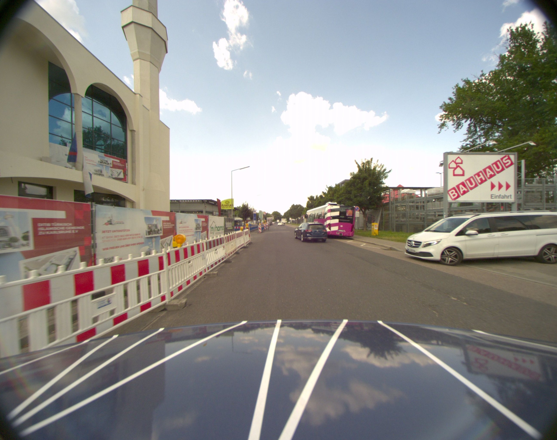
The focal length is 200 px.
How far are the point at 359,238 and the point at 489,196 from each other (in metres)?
9.28

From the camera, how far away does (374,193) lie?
26.5 m

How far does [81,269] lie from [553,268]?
1355 cm

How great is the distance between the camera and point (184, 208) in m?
30.3

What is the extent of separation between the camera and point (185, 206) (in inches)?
1191

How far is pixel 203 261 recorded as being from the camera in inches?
225

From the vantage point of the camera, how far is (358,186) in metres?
25.1

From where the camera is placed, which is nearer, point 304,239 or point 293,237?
point 304,239

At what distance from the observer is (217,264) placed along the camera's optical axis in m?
6.89

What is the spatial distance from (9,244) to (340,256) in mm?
9206

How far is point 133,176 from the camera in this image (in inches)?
605

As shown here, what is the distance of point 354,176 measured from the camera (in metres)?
25.9

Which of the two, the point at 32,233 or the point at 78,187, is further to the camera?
the point at 78,187

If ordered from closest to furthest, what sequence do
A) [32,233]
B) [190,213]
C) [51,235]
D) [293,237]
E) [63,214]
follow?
[32,233]
[51,235]
[63,214]
[293,237]
[190,213]

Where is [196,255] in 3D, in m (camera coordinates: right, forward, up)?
(-2.22, 5.24, -0.89)

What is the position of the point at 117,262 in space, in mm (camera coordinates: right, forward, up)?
(-3887, 4685, -966)

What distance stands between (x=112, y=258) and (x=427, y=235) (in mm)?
10707

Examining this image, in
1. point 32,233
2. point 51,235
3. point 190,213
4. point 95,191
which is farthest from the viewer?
point 190,213

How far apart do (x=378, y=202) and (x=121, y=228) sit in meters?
26.9

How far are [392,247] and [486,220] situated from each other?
212 inches

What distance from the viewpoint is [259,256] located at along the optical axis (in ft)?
31.1

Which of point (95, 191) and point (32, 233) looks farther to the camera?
point (95, 191)

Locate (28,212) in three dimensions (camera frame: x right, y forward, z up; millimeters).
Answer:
(-3895, 3034, 145)
